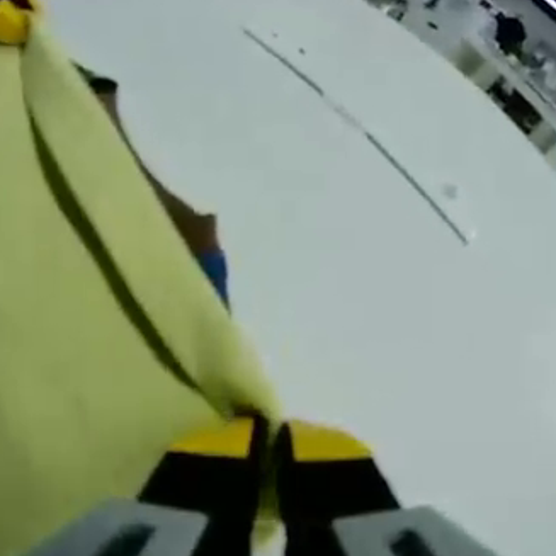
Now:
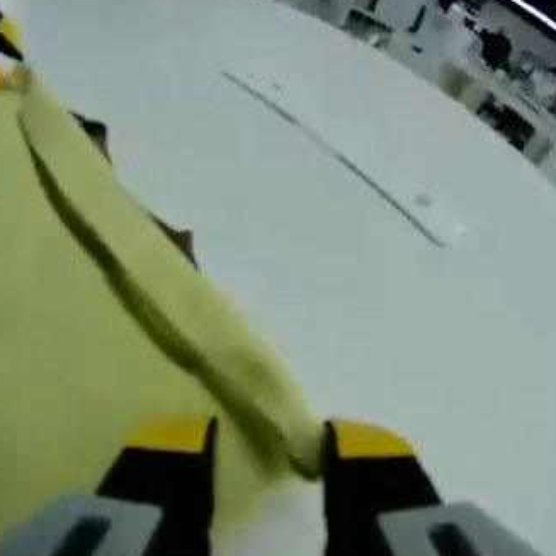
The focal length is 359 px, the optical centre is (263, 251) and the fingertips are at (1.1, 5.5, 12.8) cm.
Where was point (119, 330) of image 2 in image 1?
[115, 331]
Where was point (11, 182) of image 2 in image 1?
[4, 148]
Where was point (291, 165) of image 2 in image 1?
[317, 141]
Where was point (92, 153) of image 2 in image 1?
[100, 116]
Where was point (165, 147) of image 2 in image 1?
[181, 109]
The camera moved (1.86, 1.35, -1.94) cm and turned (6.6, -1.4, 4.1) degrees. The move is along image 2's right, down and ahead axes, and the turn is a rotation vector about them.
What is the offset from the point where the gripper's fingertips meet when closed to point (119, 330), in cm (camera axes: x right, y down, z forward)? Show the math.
In image 1: (115, 331)
Lens distortion: significant, but it mostly cancels in the depth
With the camera's turn undone = (115, 331) rotated by (-6.6, 1.4, -4.1) degrees = (128, 385)
Shift in y = 385 − 330 = 55 px
Pixels from centre = 385 − 251 = 134 px
Depth = (focal length × move down − pixels from centre × move ahead) ÷ shift = (359 × 1.35 − 134 × (-1.94)) ÷ 55 = (484.65 − (-259.96)) ÷ 55 = 744.61 ÷ 55 = 13.5 cm
Right of the camera ≈ -5.8 cm
Down from the camera ≈ 3.2 cm
From the fingertips = (right, down, depth) − fingertips = (-5.8, 3.2, 13.5) − (1.1, 5.5, 12.8) = (-6.9, -2.3, 0.7) cm
Between the fingers? no
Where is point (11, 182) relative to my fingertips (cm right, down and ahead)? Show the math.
In image 1: (4, 148)
Lens distortion: too large to triangulate
Estimated depth ≈ 17.0 cm
Right of the camera ≈ -14.8 cm
Down from the camera ≈ -4.1 cm
From the fingertips = (right, down, depth) − fingertips = (-14.8, -4.1, 17.0) − (1.1, 5.5, 12.8) = (-15.9, -9.6, 4.2) cm
Between the fingers? no
